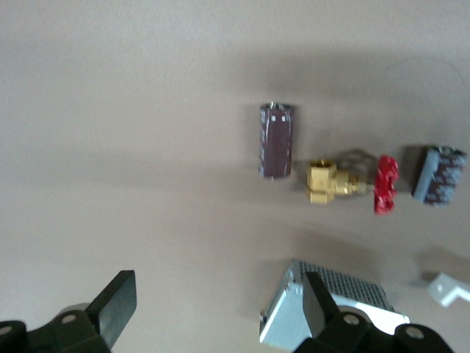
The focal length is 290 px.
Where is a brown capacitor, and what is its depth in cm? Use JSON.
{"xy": [276, 140], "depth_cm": 24.0}
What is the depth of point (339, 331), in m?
0.10
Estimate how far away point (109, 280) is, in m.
0.36
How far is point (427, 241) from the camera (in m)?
0.29
